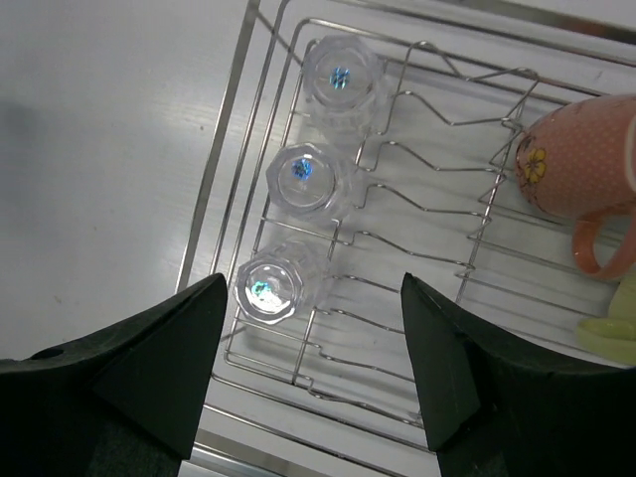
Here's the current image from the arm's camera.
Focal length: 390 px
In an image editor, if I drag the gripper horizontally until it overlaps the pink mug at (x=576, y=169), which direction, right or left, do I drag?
right

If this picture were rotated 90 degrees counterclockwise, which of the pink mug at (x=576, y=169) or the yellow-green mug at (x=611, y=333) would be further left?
the pink mug

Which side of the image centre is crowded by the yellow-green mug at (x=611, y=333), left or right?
right

